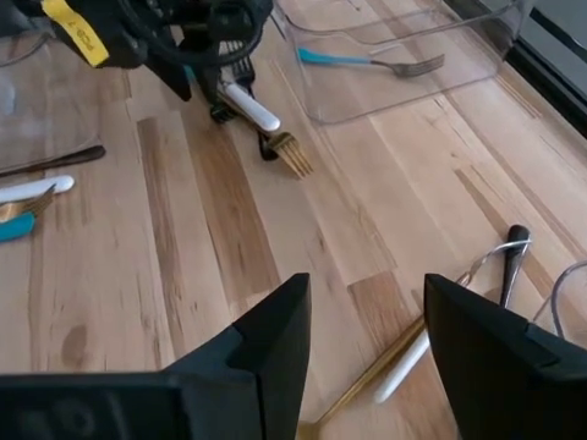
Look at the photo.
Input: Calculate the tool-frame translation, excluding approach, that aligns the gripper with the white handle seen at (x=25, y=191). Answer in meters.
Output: 0.289 left, 0.044 down
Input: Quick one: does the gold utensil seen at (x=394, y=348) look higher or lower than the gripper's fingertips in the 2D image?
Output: lower
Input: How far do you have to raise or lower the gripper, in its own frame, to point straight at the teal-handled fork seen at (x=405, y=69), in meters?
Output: 0.057 up
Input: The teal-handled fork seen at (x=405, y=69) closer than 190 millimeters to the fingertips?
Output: no
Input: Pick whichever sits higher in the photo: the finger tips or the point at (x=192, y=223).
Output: the point at (x=192, y=223)
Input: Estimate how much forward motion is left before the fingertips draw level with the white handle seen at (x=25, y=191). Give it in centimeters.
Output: 24.1
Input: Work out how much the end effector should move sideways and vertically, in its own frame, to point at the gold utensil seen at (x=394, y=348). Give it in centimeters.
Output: 3.0 right, 12.7 down
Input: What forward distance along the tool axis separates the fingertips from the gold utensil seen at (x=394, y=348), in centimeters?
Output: 13.2
